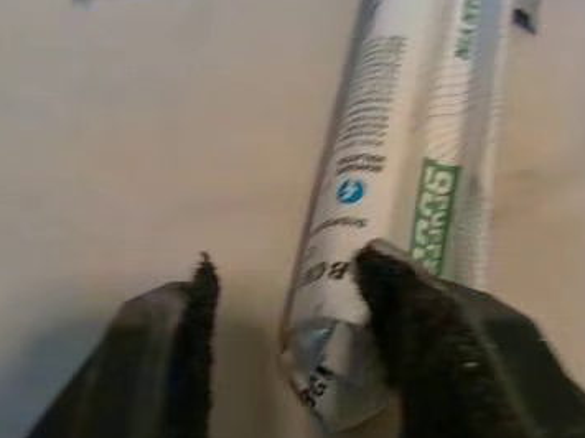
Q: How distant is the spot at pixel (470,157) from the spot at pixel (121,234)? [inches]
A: 2.4 inches
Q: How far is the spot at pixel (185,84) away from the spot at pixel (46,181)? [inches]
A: 1.3 inches
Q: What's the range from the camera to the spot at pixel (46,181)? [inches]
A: 4.5 inches
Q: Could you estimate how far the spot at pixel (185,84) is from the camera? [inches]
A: 5.0 inches
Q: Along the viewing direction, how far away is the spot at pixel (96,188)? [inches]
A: 4.6 inches
